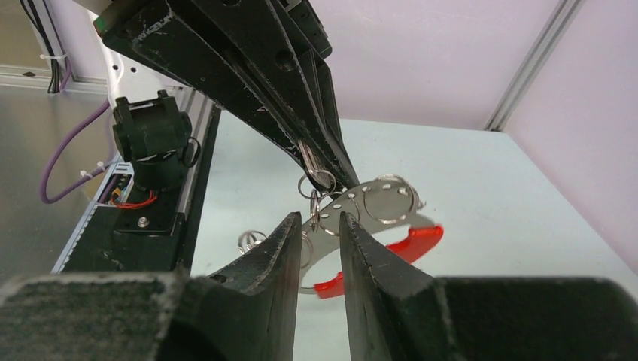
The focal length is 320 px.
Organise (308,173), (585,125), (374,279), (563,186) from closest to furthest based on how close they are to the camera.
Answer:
(374,279), (308,173), (585,125), (563,186)

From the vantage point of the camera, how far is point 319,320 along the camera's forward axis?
0.386 metres

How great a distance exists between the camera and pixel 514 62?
75.2cm

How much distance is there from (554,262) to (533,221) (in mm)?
88

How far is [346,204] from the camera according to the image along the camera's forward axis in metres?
0.165

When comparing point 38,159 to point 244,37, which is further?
point 38,159

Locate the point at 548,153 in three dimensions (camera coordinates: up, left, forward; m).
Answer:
(0.063, -0.496, 0.702)

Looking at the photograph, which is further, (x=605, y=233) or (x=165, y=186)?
(x=605, y=233)

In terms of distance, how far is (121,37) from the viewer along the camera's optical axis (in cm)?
11.8

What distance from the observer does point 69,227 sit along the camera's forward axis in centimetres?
41.9

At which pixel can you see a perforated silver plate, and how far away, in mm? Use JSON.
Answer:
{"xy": [384, 201], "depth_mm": 164}

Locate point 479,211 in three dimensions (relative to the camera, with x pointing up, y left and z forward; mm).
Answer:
(-54, -283, 578)

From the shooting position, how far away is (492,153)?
72.7 centimetres

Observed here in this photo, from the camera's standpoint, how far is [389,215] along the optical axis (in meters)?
0.170

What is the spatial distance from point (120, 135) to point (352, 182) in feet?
1.112

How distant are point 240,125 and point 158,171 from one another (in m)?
0.234

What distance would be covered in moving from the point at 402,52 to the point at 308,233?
2.137 feet

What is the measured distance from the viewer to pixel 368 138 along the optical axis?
2.266 ft
